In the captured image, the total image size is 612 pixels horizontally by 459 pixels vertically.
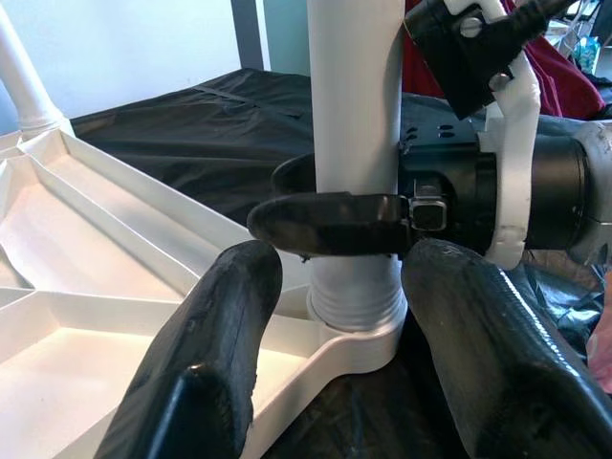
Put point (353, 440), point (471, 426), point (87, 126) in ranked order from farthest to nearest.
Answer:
point (87, 126) → point (353, 440) → point (471, 426)

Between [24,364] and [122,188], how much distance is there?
185 mm

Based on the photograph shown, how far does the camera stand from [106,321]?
20.2 cm

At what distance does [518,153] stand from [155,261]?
0.673ft

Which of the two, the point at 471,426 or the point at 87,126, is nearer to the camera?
the point at 471,426

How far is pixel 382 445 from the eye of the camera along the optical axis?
0.161 m

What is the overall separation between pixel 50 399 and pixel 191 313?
0.520 ft

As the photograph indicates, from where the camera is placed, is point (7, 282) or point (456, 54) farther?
point (7, 282)

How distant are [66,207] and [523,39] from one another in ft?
1.113

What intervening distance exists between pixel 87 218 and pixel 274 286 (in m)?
0.269

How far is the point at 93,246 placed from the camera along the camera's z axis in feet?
0.893

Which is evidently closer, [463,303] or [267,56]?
[463,303]

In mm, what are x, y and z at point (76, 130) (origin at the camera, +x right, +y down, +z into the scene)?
(-312, -132, 518)

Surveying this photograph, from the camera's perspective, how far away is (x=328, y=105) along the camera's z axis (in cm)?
14.4

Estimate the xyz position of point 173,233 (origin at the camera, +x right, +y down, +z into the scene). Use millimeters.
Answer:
(-97, 3, 278)

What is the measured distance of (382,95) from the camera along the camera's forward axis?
140 mm

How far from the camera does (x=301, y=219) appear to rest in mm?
144

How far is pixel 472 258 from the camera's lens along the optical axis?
0.077m

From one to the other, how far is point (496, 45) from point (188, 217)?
0.722 ft

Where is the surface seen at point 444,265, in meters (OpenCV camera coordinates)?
(0.028, 0.007, 0.080)

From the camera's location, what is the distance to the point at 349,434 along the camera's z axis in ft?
0.541

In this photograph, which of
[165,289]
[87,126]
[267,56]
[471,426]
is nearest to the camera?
[471,426]

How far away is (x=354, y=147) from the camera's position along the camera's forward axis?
147 mm
